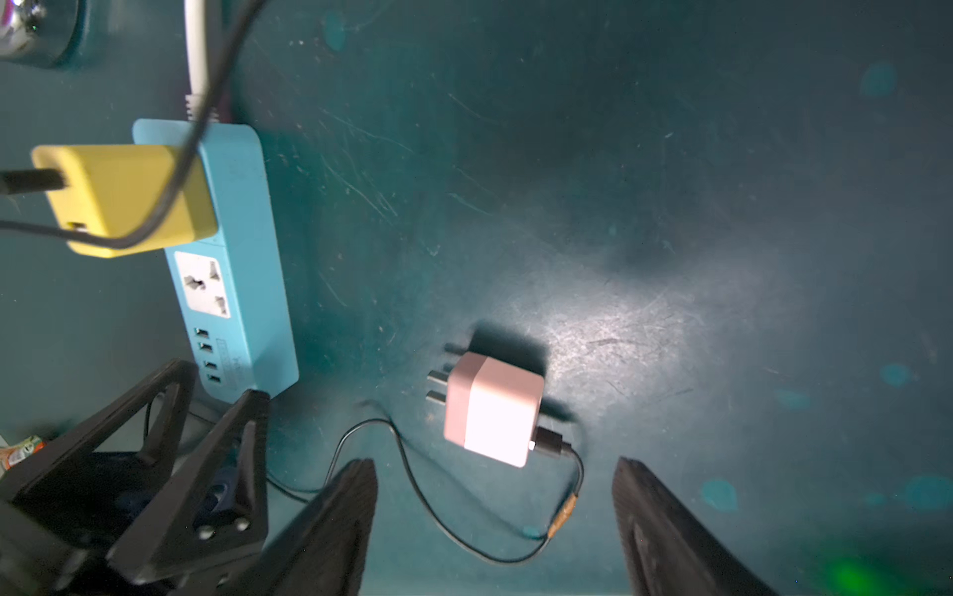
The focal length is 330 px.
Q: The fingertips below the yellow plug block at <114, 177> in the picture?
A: Yes.
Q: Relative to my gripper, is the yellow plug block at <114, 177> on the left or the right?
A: Left.
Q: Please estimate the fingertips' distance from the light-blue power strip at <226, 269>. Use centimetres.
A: ~17.8cm.
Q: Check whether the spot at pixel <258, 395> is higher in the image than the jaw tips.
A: Yes.
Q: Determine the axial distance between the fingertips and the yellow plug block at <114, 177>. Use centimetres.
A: ~7.9cm.
